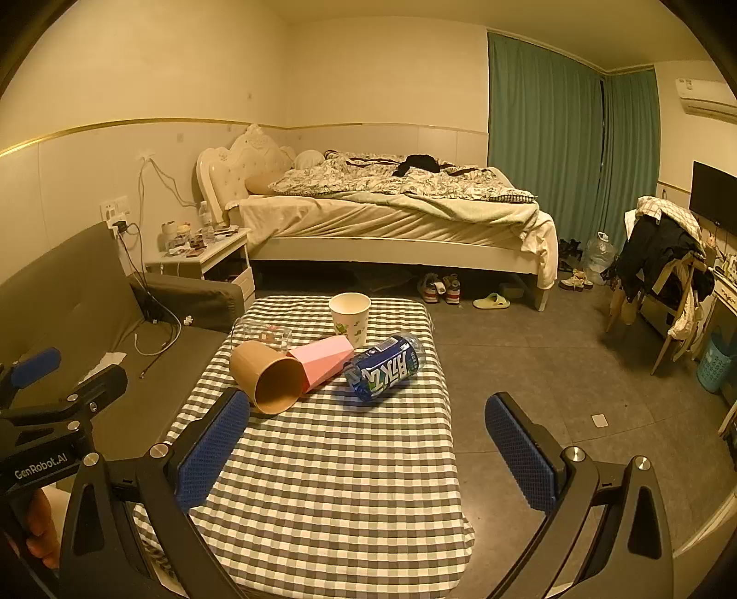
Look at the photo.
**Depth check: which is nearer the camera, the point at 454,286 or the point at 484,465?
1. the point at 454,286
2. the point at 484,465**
2

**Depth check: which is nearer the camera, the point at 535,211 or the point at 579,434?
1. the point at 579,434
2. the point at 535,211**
1

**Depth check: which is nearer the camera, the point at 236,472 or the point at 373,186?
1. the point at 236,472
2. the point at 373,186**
1

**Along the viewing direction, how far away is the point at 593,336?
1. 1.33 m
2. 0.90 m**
1

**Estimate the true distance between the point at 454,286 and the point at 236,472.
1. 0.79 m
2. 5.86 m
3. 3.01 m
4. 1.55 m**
4

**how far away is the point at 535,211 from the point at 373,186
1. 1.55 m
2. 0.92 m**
2

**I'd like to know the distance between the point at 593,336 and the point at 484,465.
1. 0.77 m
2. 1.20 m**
2

